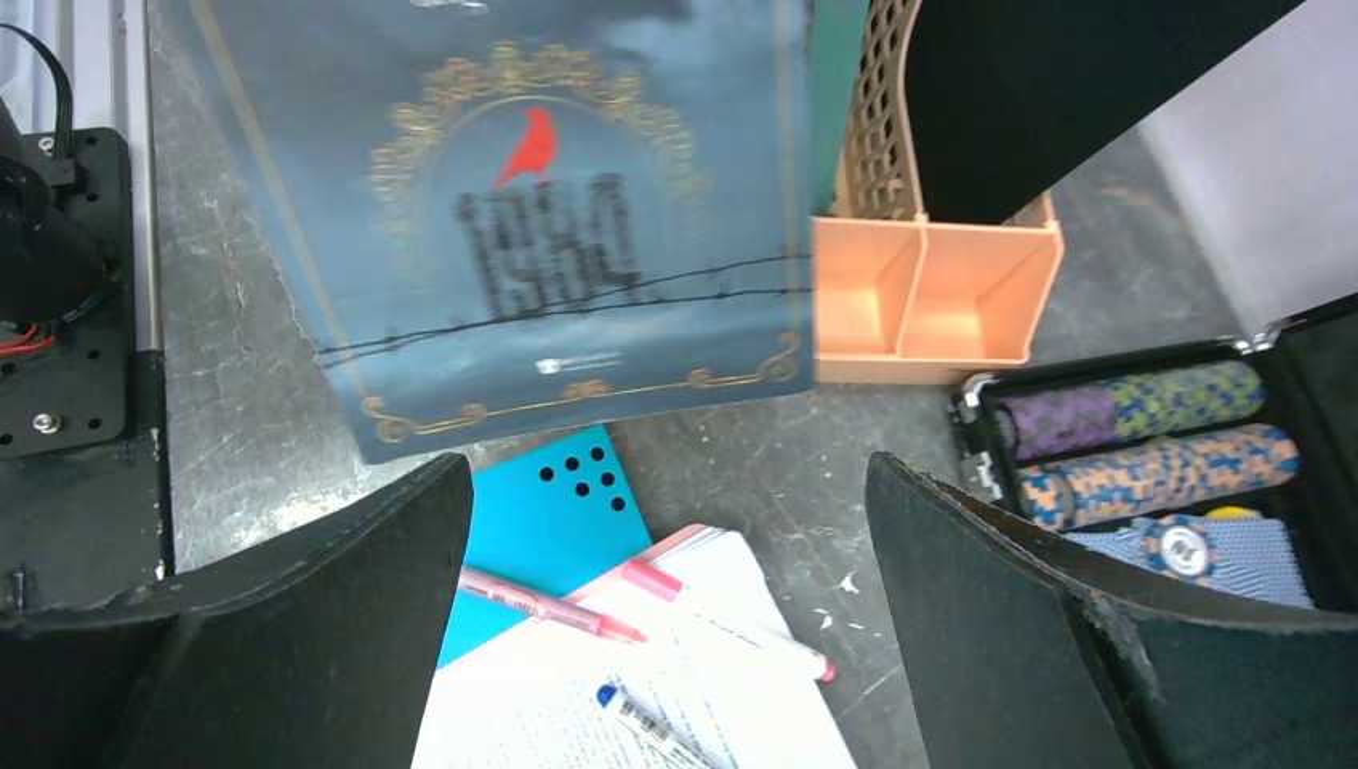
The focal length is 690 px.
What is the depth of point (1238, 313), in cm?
50.1
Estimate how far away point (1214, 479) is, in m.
0.404
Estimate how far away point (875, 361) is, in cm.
40.3
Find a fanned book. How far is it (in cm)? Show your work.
Pixel: (521, 159)
Edge pixels: (266, 230), (807, 219)
Size in pixels = sqrt((807 - 266)^2 + (230 - 219)^2) = 541 px
Physical size: about 14.7 cm
Depth = focal length * physical size / size in pixels = 690 * 14.7 / 541 = 18.7 cm
